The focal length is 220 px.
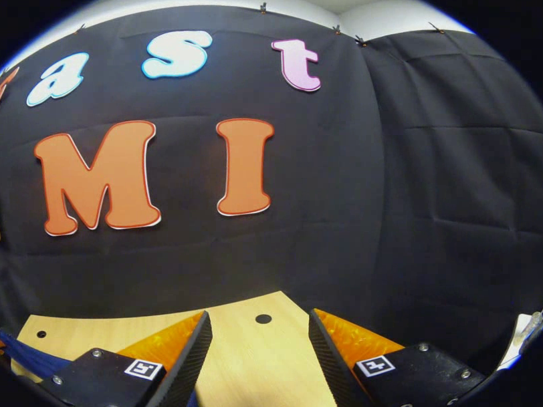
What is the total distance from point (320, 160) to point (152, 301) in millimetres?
765

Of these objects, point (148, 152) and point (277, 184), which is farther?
point (277, 184)

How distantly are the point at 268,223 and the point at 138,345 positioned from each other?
593 millimetres

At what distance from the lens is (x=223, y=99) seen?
1.705ft

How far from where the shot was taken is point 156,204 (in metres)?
0.493

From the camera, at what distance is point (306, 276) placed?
2.513 feet

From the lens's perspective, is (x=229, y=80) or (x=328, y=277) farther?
(x=328, y=277)

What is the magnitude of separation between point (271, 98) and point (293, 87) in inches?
4.14

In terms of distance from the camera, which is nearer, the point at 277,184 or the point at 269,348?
the point at 269,348

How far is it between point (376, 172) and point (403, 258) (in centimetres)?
37.1

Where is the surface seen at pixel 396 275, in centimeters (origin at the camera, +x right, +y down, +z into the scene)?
(47.5, 29.2, 66.2)

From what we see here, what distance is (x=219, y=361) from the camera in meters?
0.371

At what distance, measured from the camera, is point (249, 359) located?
1.282 feet

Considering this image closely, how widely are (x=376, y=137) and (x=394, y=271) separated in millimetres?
562

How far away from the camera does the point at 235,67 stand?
51.1 centimetres

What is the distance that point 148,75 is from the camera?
0.402m

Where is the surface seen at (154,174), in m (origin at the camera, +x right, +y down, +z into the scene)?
(-0.289, -0.089, 0.476)

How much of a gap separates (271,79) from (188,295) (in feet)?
2.679

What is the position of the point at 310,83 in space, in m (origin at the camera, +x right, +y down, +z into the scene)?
(0.146, -0.485, 0.639)

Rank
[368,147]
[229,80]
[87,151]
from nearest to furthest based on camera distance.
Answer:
1. [87,151]
2. [229,80]
3. [368,147]

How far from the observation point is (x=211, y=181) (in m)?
0.553

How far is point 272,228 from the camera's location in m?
0.672

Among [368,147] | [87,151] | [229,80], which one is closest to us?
[87,151]
